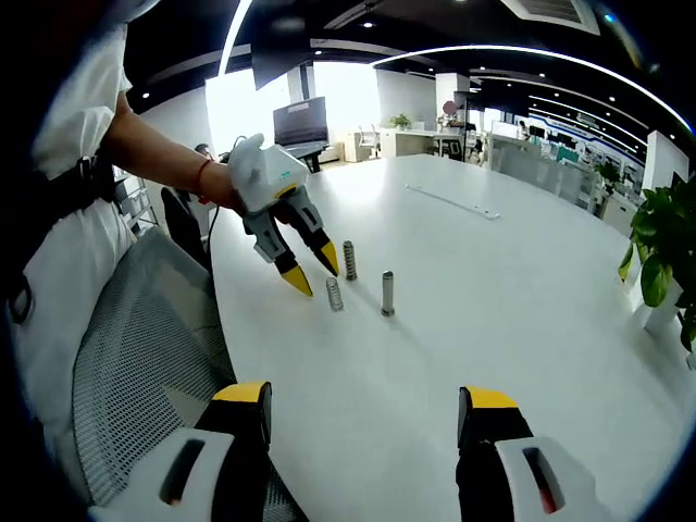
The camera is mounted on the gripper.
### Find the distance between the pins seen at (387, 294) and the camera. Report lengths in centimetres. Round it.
Somewhere near 26 centimetres.

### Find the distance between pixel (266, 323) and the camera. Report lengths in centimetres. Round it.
Somewhere near 28 centimetres.

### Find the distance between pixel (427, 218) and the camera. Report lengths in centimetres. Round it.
Somewhere near 48 centimetres.

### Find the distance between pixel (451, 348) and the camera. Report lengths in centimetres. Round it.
Somewhere near 23 centimetres.

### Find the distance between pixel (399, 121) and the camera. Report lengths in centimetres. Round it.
Somewhere near 377 centimetres.

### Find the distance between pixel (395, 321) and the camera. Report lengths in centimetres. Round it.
Somewhere near 27 centimetres.

